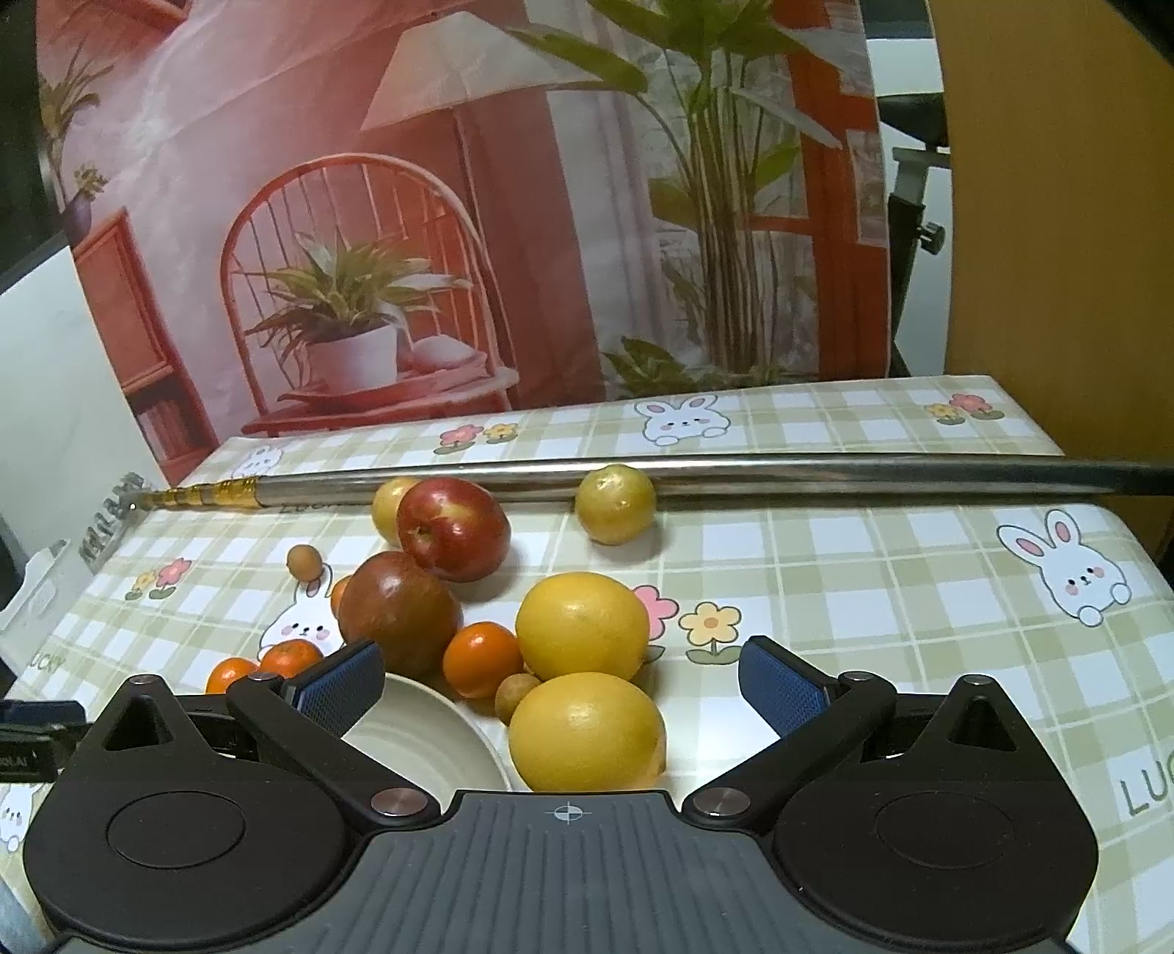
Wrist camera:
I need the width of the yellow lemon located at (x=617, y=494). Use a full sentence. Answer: Edge to edge, the yellow lemon located at (x=617, y=494) spans 49 millimeters.
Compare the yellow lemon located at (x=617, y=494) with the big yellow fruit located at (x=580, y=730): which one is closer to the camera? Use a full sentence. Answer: The yellow lemon located at (x=617, y=494) and the big yellow fruit located at (x=580, y=730) differ in depth, and the closer of them is the big yellow fruit.
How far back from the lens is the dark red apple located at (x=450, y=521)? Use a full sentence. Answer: The depth of the dark red apple located at (x=450, y=521) is 314 millimeters.
